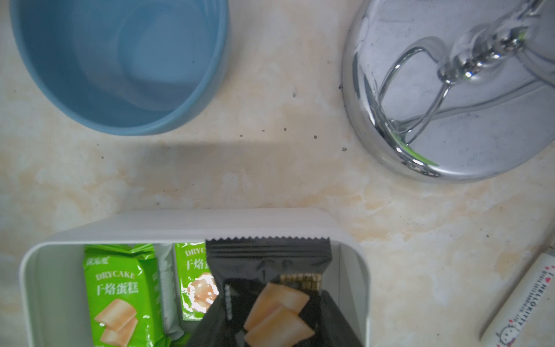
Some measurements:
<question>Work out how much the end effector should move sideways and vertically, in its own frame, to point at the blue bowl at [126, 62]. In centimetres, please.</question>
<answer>10.8 centimetres left, 9.6 centimetres up</answer>
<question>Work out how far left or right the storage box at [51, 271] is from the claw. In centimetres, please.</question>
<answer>12.9 centimetres left</answer>
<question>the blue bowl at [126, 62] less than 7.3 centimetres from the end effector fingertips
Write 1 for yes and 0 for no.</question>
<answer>0</answer>
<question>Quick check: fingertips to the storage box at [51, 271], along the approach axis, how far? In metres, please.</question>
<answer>0.014 metres</answer>
